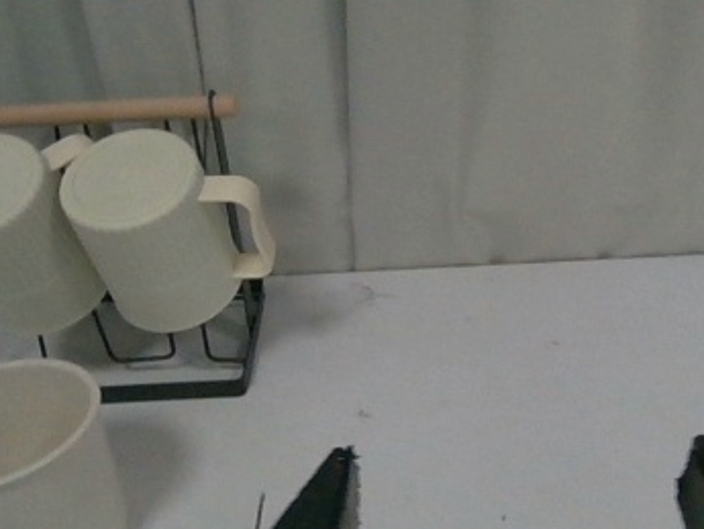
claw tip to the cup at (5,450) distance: 40 centimetres
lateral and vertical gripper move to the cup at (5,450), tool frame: left by 23 centimetres and down by 22 centimetres
